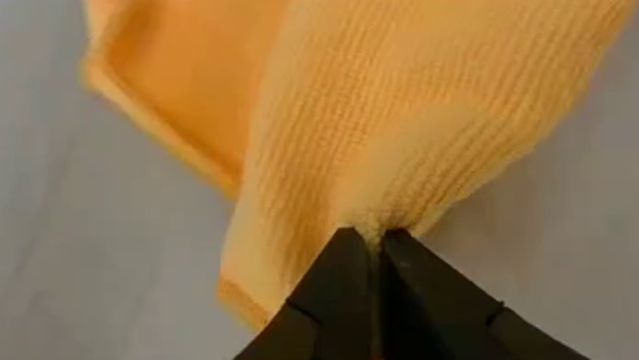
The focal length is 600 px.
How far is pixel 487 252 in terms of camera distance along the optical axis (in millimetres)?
160

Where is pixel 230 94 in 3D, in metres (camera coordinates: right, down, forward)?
(-0.026, -0.025, 0.172)

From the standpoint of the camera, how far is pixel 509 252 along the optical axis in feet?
0.520

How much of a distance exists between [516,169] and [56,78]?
14.4cm

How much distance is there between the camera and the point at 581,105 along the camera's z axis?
15.4 centimetres

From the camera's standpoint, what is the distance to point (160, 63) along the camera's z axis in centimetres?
17.7

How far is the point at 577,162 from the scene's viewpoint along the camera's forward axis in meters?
0.154

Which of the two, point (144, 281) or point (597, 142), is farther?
point (144, 281)

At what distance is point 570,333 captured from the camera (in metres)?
0.155

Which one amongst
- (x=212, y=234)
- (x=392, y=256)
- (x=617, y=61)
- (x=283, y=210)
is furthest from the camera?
(x=212, y=234)

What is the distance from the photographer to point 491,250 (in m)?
0.160

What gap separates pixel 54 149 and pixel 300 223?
0.110 m

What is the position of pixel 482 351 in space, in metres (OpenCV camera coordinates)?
(0.017, 0.018, 0.063)

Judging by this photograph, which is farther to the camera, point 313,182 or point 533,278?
point 533,278

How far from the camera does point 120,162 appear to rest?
0.184 metres

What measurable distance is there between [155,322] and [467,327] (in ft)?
0.433

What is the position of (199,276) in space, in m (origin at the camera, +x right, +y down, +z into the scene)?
(-0.036, 0.028, 0.176)

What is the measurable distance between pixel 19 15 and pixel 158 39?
0.181 ft

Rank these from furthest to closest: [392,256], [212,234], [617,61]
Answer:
1. [212,234]
2. [617,61]
3. [392,256]

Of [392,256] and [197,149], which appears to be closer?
[392,256]

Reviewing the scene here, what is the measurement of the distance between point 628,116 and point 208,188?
0.116 metres

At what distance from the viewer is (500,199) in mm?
159

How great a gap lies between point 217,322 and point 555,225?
0.098 metres
